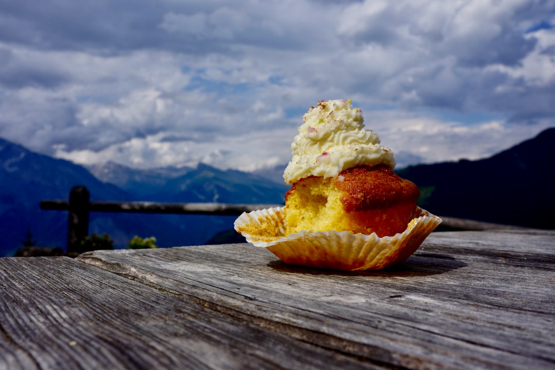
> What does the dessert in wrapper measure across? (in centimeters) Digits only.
9
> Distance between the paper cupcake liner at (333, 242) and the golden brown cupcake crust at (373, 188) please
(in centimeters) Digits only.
4
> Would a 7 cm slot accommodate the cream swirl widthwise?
yep
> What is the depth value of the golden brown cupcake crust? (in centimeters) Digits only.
28
